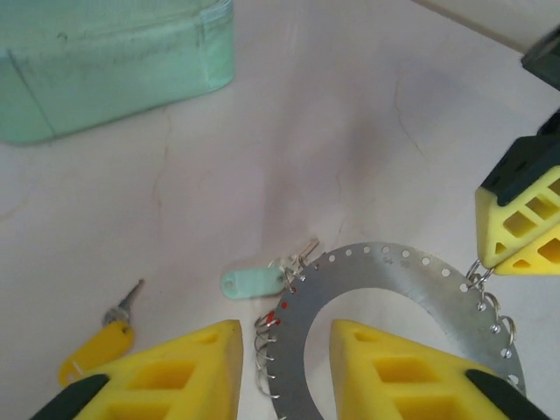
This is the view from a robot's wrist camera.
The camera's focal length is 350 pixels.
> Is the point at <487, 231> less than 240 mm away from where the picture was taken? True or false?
true
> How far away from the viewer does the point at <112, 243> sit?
265 mm
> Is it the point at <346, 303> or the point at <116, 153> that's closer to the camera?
the point at <346, 303>
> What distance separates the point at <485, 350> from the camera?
166 mm
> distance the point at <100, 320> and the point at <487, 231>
239 mm
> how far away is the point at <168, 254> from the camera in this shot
265 mm
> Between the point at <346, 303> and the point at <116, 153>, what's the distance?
243 mm
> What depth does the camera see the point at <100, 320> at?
232 mm
